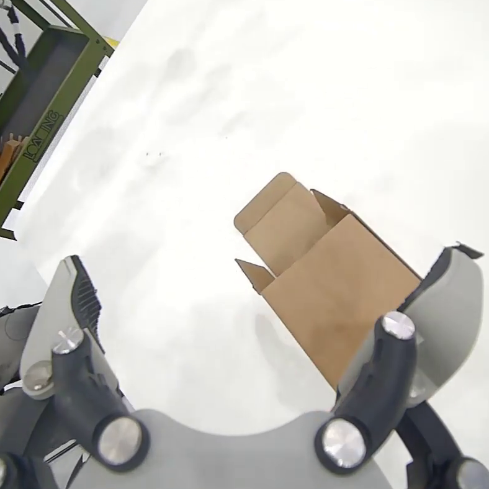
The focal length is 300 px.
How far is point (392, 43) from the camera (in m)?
0.290
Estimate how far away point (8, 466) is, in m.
0.061
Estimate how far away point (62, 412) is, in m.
0.062
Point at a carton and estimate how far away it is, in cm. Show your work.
Position in the image: (331, 275)
Edge pixels: (275, 312), (363, 222)
Span in pixels = √((363 − 275)² + (312 − 222)²) = 126 px
Physical span ≈ 8.5 cm
Depth = focal length × physical span / span in pixels = 300 × 8.5 / 126 = 20.2 cm
